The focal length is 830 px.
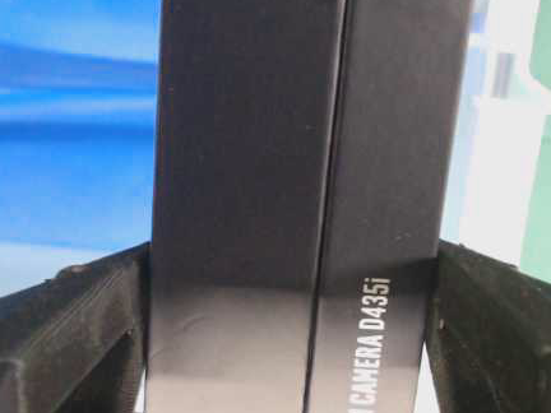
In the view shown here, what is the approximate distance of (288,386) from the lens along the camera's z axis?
0.151 meters

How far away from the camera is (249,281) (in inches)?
5.69

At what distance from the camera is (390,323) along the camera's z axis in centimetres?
14.6

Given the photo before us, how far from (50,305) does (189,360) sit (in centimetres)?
4.0

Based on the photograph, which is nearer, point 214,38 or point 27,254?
point 214,38

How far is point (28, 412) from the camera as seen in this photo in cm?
10.0

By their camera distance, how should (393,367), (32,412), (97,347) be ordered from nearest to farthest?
(32,412) < (97,347) < (393,367)

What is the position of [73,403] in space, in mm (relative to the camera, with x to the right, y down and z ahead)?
(-31, 30, 125)

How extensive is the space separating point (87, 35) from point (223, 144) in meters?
0.311

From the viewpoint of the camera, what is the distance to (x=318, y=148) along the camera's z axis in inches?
5.39

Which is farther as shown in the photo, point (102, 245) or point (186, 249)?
point (102, 245)

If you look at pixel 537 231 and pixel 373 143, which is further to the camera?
pixel 537 231

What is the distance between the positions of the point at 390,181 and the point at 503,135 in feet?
0.522

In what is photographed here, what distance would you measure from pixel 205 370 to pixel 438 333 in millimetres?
42

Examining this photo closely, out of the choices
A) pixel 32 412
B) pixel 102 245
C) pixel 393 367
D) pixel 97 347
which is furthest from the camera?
pixel 102 245

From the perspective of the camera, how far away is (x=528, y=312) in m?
0.110

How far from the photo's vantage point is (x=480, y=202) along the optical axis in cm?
28.8

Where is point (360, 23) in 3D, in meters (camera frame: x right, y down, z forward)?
(0.013, -0.029, 0.131)

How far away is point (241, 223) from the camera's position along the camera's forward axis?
0.141 meters

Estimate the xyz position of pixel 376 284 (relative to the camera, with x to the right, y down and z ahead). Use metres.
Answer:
(0.018, 0.014, 0.144)

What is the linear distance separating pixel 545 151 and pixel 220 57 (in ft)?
1.144

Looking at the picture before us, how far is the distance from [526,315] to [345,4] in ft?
0.181

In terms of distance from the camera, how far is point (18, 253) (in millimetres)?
458
